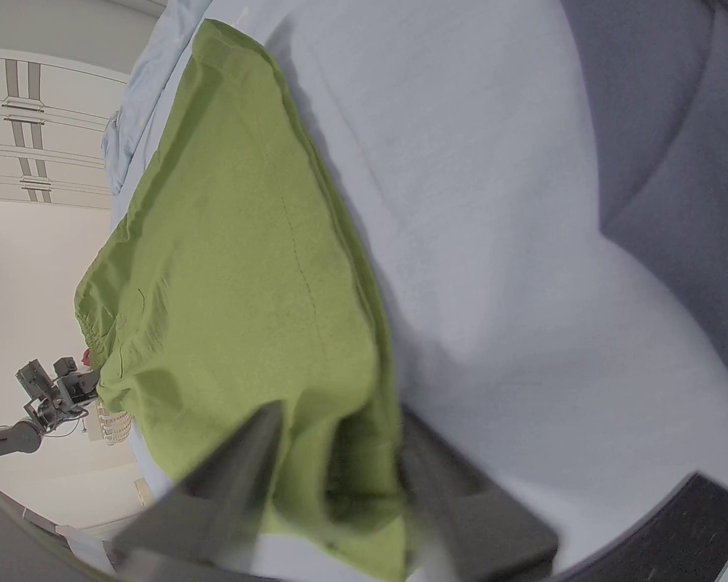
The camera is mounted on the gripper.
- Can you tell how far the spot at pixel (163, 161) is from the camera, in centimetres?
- The range from the camera to the spot at pixel (163, 161) is 12.3 centimetres.
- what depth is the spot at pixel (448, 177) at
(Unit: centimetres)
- The spot at pixel (448, 177) lies at roughly 6.9 centimetres from the camera.
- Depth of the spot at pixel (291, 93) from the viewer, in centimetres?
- From the viewpoint of this photo, the spot at pixel (291, 93) is 8.1 centimetres away.
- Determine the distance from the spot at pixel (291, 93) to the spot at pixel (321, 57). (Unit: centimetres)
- The spot at pixel (321, 57) lies at a distance from the spot at pixel (291, 93) of about 3.7 centimetres.
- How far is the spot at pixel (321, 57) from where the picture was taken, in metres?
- The camera sees the spot at pixel (321, 57) at a depth of 0.094 metres.
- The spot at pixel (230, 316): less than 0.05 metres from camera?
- no
